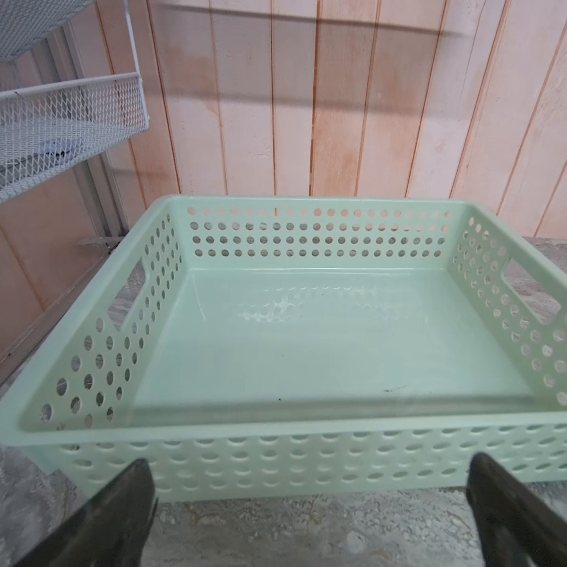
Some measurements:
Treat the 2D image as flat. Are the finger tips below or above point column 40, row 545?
Above
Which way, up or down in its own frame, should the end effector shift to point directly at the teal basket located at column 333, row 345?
Down
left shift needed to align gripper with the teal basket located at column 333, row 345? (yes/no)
No
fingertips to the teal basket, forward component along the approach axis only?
Approx. 0.174 m
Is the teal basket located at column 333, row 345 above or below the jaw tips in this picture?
Above
